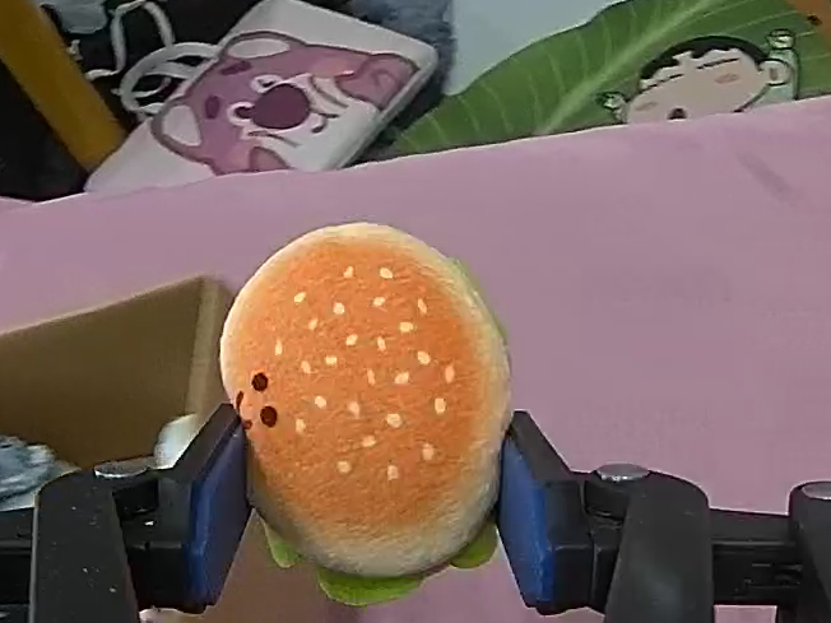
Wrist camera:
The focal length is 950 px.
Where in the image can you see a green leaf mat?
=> <667, 68>
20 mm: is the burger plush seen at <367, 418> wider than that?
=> yes
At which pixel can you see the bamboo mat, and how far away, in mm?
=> no bamboo mat visible
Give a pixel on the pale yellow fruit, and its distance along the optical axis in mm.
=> no pale yellow fruit in view
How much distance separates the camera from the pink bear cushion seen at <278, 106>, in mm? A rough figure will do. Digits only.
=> 1117
